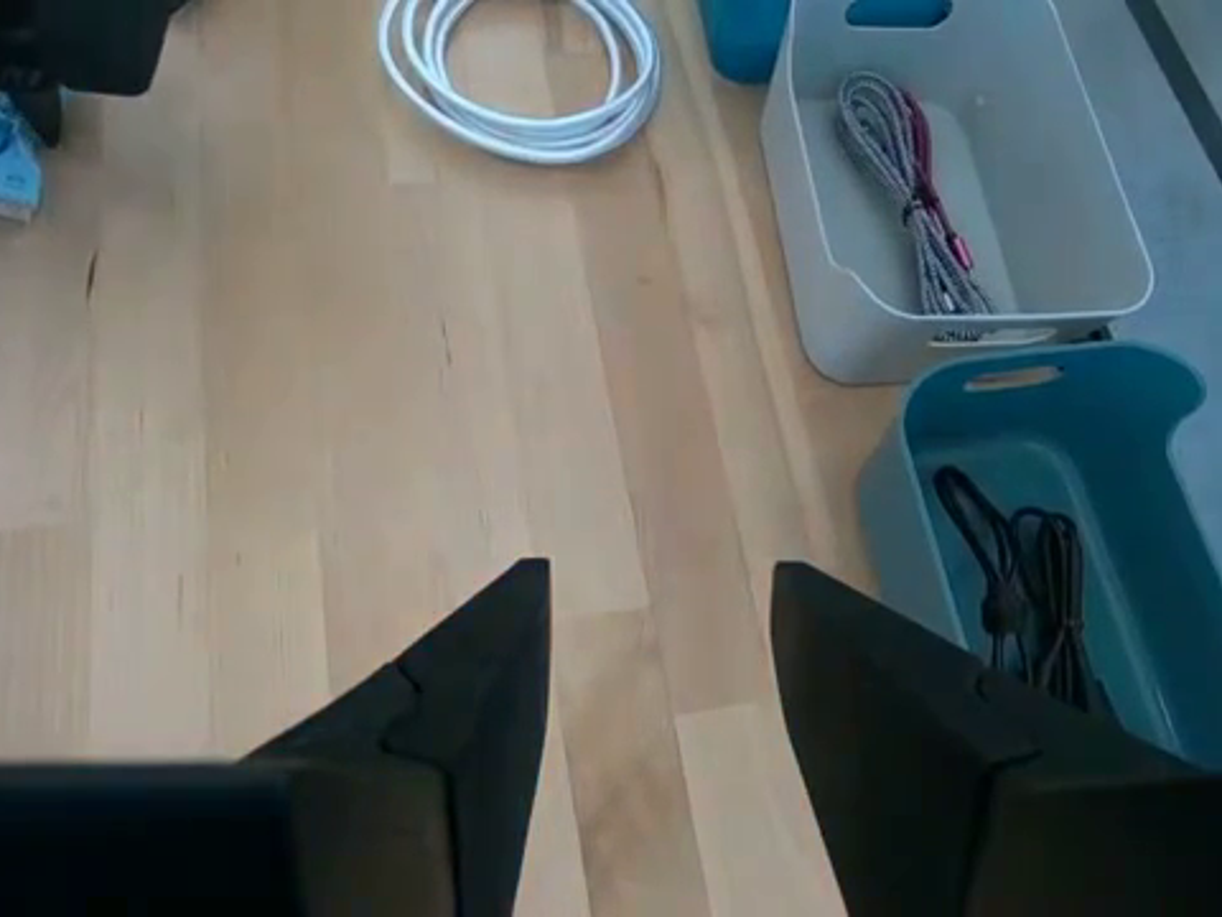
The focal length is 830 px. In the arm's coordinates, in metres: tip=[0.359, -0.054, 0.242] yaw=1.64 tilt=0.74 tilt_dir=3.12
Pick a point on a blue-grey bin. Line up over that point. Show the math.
Blue-grey bin: pixel (1050, 419)
Spot straight below the gripper: (564, 723)
Error right in the picture ≈ 0.226 m
Error up in the picture ≈ 0.137 m
Picture right, in the arm's axes = (cos(yaw), sin(yaw)) = (cos(1.64), sin(1.64)) = (-0.069, 0.998)
Picture up, in the arm's axes = (-sin(yaw), cos(yaw)) = (-0.998, -0.069)
Move = error right × picture right + error up × picture up = 0.226 × (-0.069, 0.998) + 0.137 × (-0.998, -0.069) = (-0.152, 0.216) m
New position = tip + move = (0.359, -0.054) + (-0.152, 0.216) = (0.207, 0.162) m
Distance to move = √((-0.152)² + 0.216²) = 0.264 m
Already lined up (within 0.02 m)? 0.264 ≥ 0.02, so no
